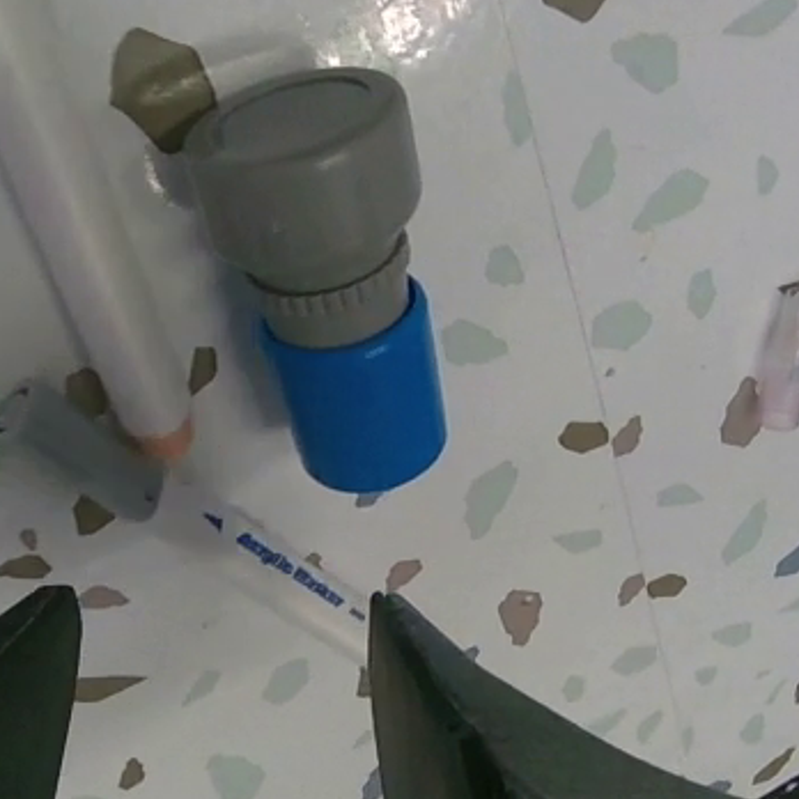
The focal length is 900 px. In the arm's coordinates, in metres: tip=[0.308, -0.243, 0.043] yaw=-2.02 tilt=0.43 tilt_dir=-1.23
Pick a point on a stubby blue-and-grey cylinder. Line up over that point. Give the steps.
Stubby blue-and-grey cylinder: at (324, 262)
Where the gripper would land: (176, 497)
Error right in the image ≈ 0.017 m
Error up in the image ≈ 0.056 m
Image right, in the arm's axes = (cos(yaw), sin(yaw)) = (cos(-2.02), sin(-2.02)) = (-0.434, -0.901)
Image up, in the arm's axes = (-sin(yaw), cos(yaw)) = (0.901, -0.434)
Move = error right × image right + error up × image up = 0.017 × (-0.434, -0.901) + 0.056 × (0.901, -0.434) = (0.043, -0.040) m
New position = tip + move = (0.308, -0.243) + (0.043, -0.040) = (0.351, -0.283) m
Length of the move = √(0.043² + (-0.040)²) = 0.059 m
Already lined up (within 0.02 m)? 0.059 ≥ 0.02, so no
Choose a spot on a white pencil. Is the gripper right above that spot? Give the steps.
White pencil: at (40, 148)
Where the gripper would land: (176, 497)
Error right in the image ≈ -0.018 m
Error up in the image ≈ 0.068 m
Image right, in the arm's axes = (cos(yaw), sin(yaw)) = (cos(-2.02), sin(-2.02)) = (-0.434, -0.901)
Image up, in the arm's axes = (-sin(yaw), cos(yaw)) = (0.901, -0.434)
Move = error right × image right + error up × image up = -0.018 × (-0.434, -0.901) + 0.068 × (0.901, -0.434) = (0.069, -0.013) m
New position = tip + move = (0.308, -0.243) + (0.069, -0.013) = (0.377, -0.256) m
Length of the move = √(0.069² + (-0.013)²) = 0.070 m
Lined up (within 0.02 m)? 0.070 ≥ 0.02, so no
